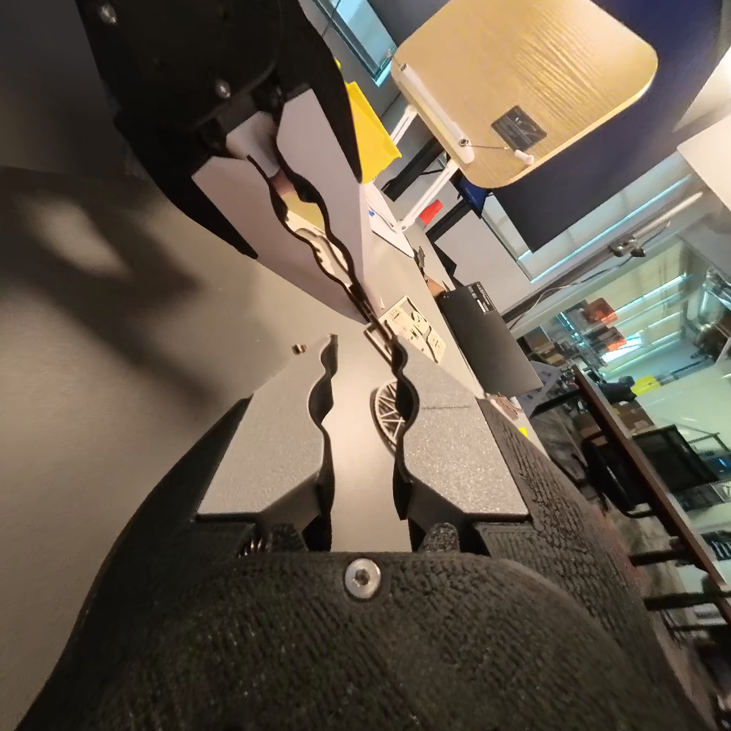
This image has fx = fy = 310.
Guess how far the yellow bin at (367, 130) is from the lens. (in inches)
13
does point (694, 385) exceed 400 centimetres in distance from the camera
yes
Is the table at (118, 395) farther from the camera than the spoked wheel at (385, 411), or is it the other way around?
spoked wheel
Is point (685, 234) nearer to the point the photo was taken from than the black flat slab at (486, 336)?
no
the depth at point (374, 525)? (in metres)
0.18
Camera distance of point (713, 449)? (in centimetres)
451
